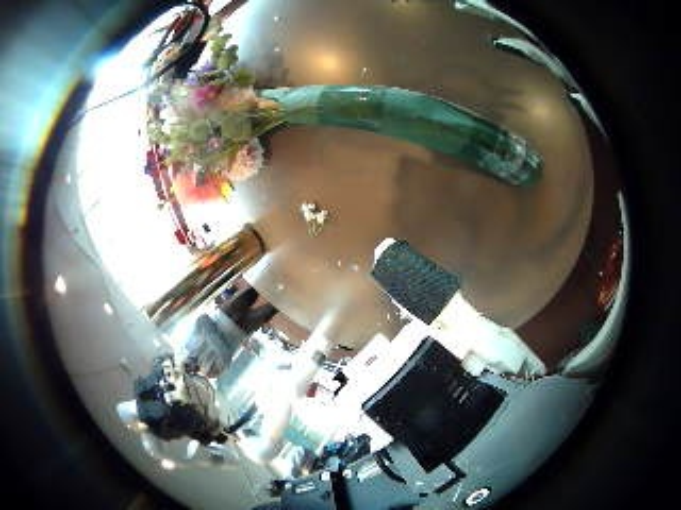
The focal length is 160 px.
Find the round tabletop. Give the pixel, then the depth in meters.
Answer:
(426, 234), 0.158 m
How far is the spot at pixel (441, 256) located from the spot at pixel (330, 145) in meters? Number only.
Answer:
0.173
